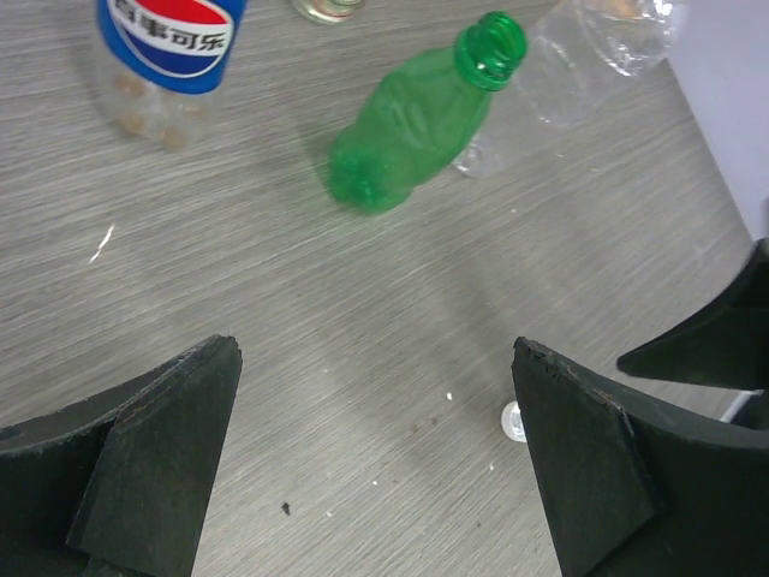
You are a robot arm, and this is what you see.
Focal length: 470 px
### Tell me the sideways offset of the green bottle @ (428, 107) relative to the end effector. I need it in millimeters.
26mm to the right

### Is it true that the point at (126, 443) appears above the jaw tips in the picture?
no

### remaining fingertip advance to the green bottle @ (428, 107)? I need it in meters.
0.138m

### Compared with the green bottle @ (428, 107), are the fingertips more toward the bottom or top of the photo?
bottom

